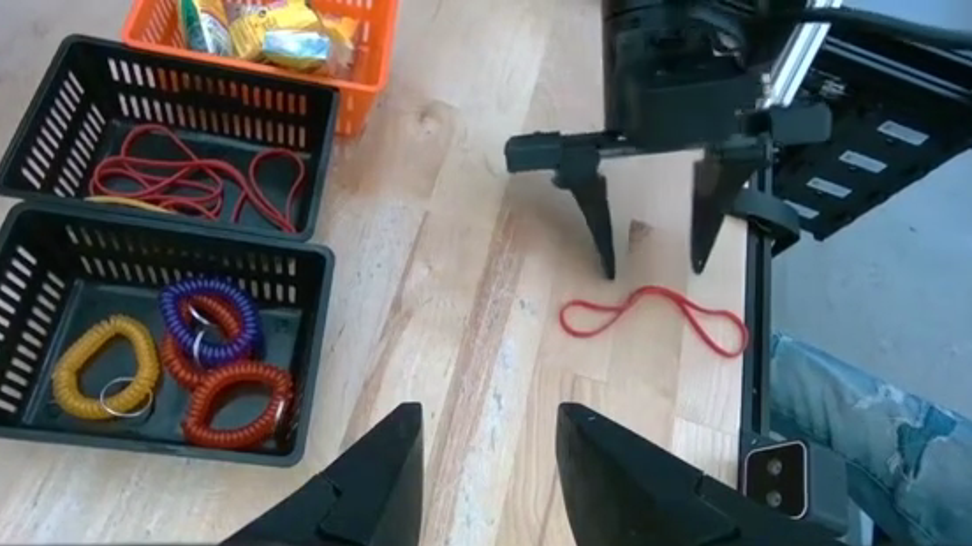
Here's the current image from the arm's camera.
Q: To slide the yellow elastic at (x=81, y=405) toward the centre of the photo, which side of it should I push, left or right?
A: left
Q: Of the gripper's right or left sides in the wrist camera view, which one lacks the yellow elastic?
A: right
